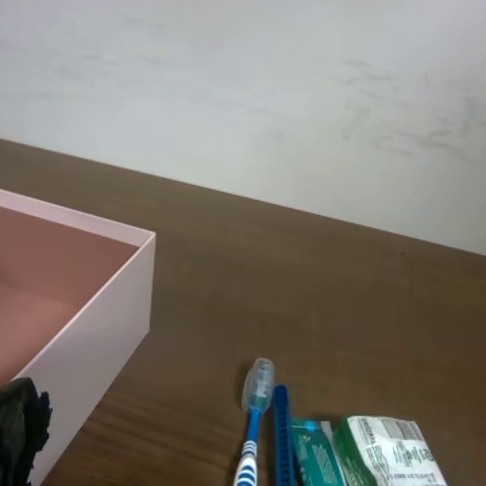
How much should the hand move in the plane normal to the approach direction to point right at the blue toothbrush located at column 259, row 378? 0.005 m right, then 0.147 m down
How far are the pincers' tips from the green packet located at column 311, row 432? Roughly 0.223 m
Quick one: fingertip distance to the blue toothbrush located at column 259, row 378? Roughly 0.225 m
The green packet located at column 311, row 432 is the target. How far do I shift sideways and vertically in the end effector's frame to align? 0.039 m right, then 0.168 m down
